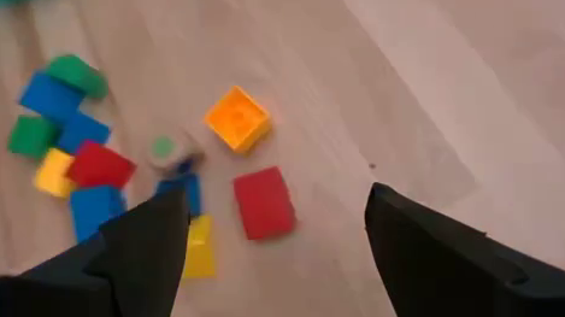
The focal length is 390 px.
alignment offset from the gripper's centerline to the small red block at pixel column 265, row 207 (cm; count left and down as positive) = -0.3, +7.4
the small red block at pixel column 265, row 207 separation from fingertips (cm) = 13.6
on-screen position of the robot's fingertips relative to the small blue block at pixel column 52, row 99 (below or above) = below
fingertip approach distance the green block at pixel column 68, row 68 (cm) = 20.1
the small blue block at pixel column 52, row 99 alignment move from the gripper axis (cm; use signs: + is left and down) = +16.5, +3.0
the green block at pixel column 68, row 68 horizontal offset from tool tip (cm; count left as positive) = +14.7
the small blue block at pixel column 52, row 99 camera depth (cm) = 31.1
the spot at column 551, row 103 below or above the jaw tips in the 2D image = above
